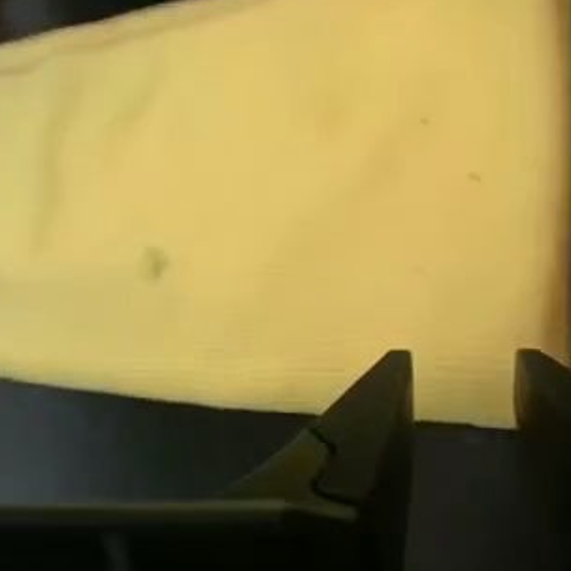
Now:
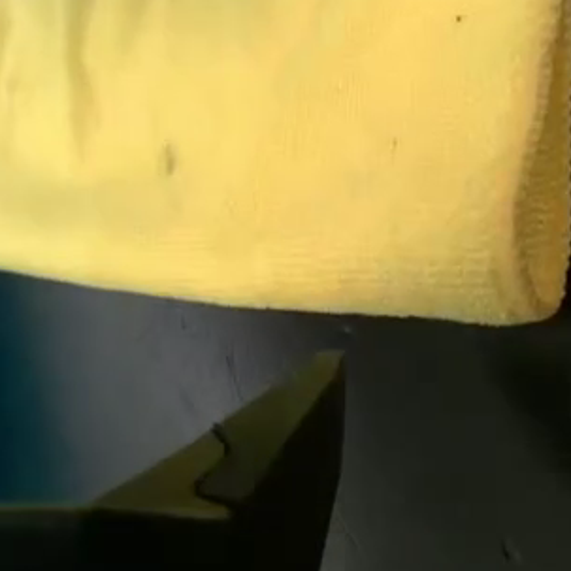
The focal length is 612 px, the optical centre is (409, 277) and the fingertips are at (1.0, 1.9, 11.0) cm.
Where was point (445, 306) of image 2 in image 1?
[473, 409]
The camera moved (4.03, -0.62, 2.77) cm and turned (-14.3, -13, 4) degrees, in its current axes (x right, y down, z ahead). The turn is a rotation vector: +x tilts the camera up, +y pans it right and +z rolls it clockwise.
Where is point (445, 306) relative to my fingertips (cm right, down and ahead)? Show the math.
In image 1: (473, 409)
Lens distortion: small
Corrected for the turn = (473, 409) rotated by (14.3, 13, -4) degrees = (621, 247)
Shift in x = 621 - 445 = 176 px
Pixels from centre = 621 - 409 = 212 px
Depth = (focal length × move right - pixels from centre × move ahead) / shift = (612 × 4.03 - 212 × 2.77) / 176 = (2466.36 - 587.24) / 176 = 1879.12 / 176 = 10.7 cm
Right of the camera = (x - centre x) × depth / focal length = (445 - 409) × 10.7 / 612 = 0.6 cm
Down from the camera = (y - centre y) × depth / focal length = (306 - 277) × 10.7 / 612 = 0.5 cm
From the fingertips = (right, down, depth) - fingertips = (0.6, 0.5, 10.7) - (1.0, 1.9, 11.0) = (-0.4, -1.4, -0.3) cm
If I closed now, would that point be between the fingertips? maybe
